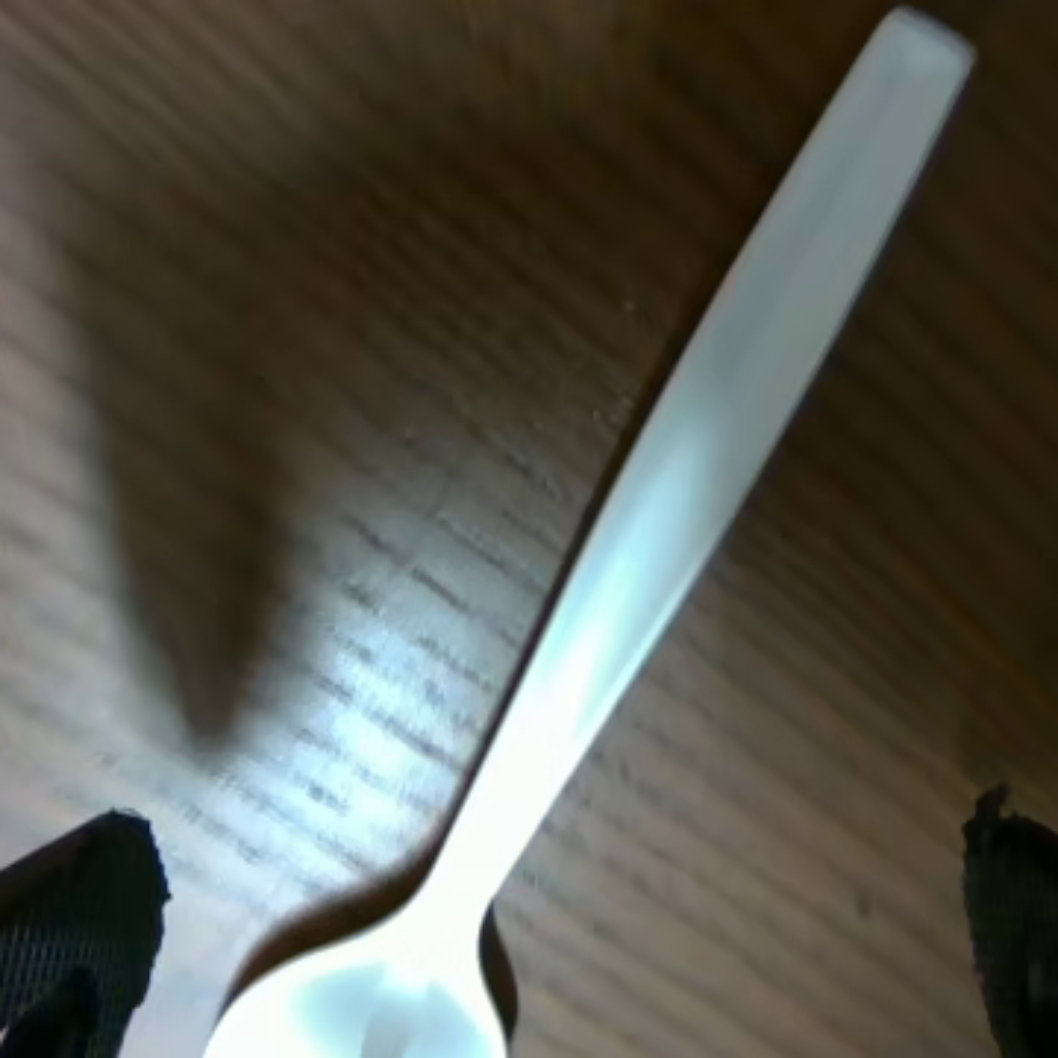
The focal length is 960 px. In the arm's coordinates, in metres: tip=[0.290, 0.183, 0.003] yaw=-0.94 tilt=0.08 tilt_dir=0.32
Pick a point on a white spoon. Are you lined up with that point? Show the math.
White spoon: at (380, 997)
Where the gripper would land: (540, 781)
Gap right in the image ≈ -0.020 m
Gap up in the image ≈ -0.031 m
Image right, in the arm's axes = (cos(yaw), sin(yaw)) = (cos(-0.94), sin(-0.94)) = (0.590, -0.808)
Image up, in the arm's axes = (-sin(yaw), cos(yaw)) = (0.808, 0.590)
Move = gap right · image right + gap up · image up = -0.020 · (0.590, -0.808) + (-0.031) · (0.808, 0.590) = (-0.037, -0.002) m
New position = tip + move = (0.290, 0.183) + (-0.037, -0.002) = (0.253, 0.181) m
Distance to move = √((-0.037)² + (-0.002)²) = 0.037 m
Lined up (within 0.02 m)? 0.037 ≥ 0.02, so no
